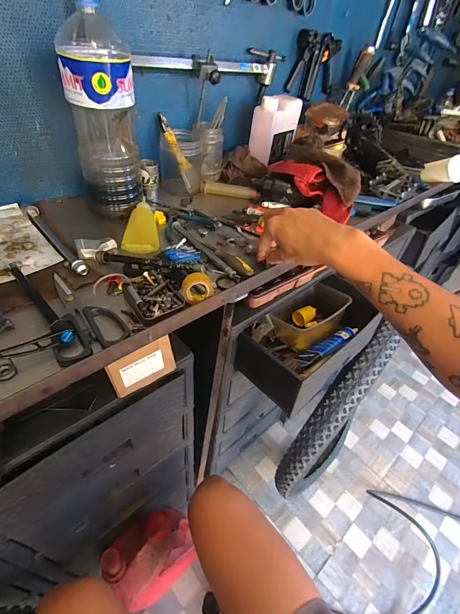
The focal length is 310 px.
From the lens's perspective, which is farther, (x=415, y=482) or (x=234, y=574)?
(x=415, y=482)

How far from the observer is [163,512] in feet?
2.363

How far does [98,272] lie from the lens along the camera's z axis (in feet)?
1.508

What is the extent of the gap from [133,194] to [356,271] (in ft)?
1.468

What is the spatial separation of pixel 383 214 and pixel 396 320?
47.0 centimetres

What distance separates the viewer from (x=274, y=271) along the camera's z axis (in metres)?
0.499

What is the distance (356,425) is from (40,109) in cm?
140.7

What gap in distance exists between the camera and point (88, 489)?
0.533m

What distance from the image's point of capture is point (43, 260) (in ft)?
1.562

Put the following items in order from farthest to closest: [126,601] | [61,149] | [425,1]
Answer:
1. [425,1]
2. [126,601]
3. [61,149]

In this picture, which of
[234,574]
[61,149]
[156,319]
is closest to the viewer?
[156,319]

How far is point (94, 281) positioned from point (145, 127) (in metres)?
0.390

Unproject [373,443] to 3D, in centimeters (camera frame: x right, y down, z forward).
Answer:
(57.3, 54.6, 122.6)

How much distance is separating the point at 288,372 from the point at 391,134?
104.9 centimetres

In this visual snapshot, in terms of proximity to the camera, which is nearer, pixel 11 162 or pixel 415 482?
pixel 11 162

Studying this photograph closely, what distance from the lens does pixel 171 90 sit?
2.083 feet

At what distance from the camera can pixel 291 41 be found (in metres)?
0.759

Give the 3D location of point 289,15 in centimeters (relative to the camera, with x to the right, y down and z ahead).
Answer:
(13.8, -67.8, 71.4)

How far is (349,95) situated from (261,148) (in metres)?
0.495

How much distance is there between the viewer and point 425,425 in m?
1.305

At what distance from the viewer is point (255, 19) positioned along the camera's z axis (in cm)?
67.1

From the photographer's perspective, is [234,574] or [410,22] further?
[410,22]

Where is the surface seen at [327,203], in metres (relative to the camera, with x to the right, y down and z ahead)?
(0.196, -0.209, 0.618)
